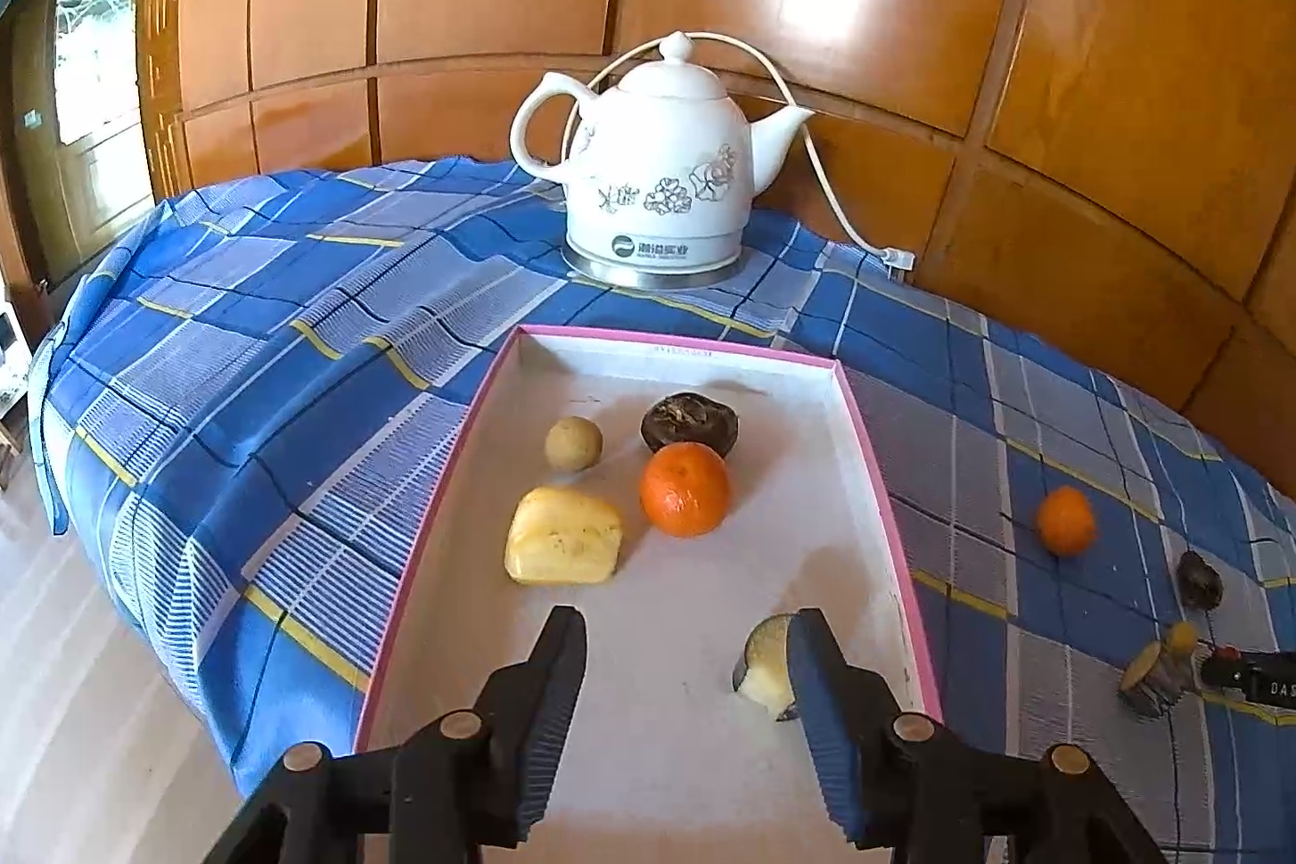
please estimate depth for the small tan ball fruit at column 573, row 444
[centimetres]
24.2 cm

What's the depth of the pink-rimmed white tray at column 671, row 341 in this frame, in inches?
11.7 in

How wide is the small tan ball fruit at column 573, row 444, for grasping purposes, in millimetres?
27 mm

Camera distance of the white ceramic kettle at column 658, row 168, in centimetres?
33.4 cm

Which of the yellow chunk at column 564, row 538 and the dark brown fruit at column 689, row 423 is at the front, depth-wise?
the yellow chunk

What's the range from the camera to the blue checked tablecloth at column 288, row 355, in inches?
11.0 in

